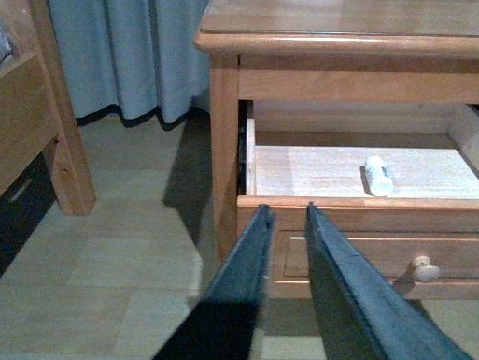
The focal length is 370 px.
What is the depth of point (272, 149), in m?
0.568
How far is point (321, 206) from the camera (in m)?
0.344
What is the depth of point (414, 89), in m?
0.454
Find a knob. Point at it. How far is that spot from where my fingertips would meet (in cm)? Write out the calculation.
Where the fingertips would meet: at (282, 219), depth: about 10.2 cm
Knob: at (425, 273), depth: about 35.6 cm
Forward = object depth - fingertip depth = 35.6 - 10.2 = 25.4 cm
Right of the fingertips: about 16.0 cm
Down from the fingertips: about 10.6 cm
Distance = sqrt(forward^2 + right^2 + down^2) = sqrt(25.4^2 + 16.0^2 + 10.6^2) = 31.8 cm
